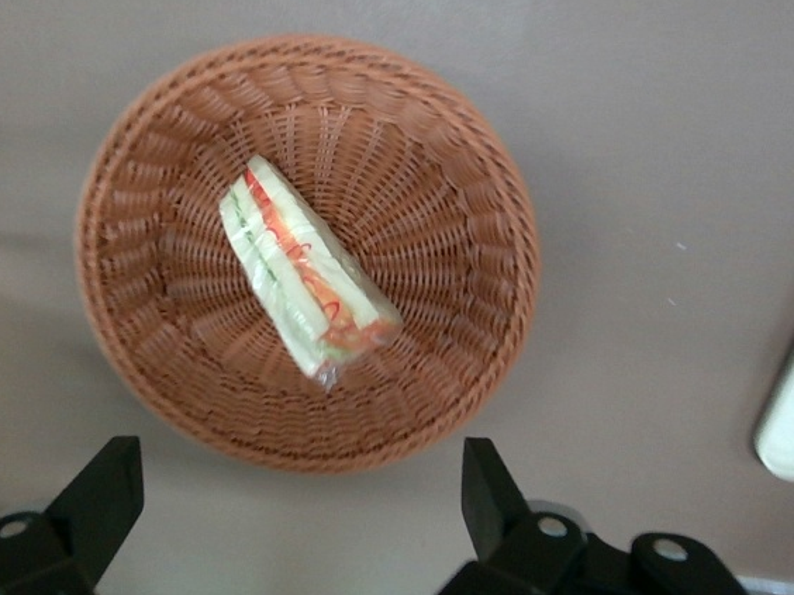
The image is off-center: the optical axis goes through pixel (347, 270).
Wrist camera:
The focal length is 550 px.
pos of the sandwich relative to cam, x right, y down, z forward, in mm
(-23, 3, 301)

